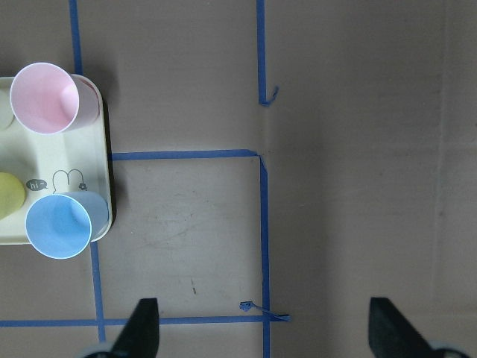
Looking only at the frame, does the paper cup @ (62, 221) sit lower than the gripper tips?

no

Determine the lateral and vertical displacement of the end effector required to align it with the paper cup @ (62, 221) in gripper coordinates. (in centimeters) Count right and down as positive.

-25, 3

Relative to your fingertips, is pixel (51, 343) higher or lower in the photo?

lower

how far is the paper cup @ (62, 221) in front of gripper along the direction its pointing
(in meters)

0.28

